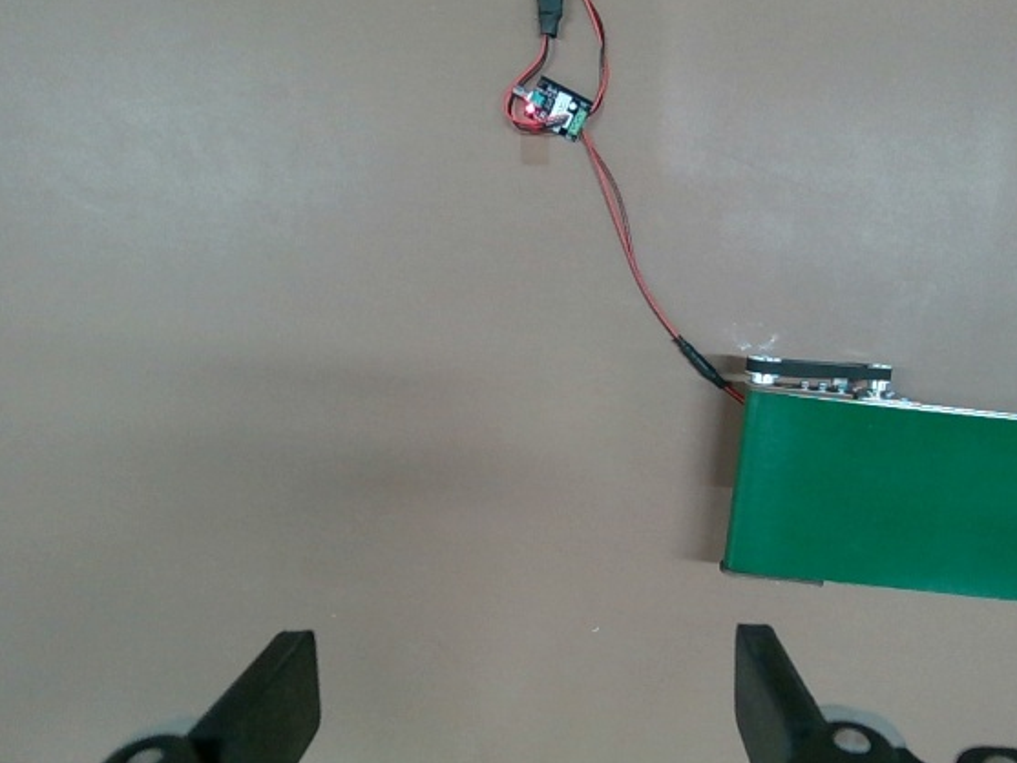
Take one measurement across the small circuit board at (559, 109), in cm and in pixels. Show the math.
Real size ≈ 5.4 cm
Opposite edges: (526, 93), (585, 122)
Size in pixels = √((585 - 526)² + (122 - 93)²) = 66 px
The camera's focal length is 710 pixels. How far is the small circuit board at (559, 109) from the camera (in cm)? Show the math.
Depth = focal length × real size / size in pixels = 710 × 5.4 / 66 = 58.1 cm
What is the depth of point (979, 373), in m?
0.60
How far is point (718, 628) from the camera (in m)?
0.65
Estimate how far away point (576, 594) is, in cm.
65.4
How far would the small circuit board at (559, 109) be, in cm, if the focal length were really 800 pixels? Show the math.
Depth = focal length × real size / size in pixels = 800 × 5.4 / 66 = 65.5 cm
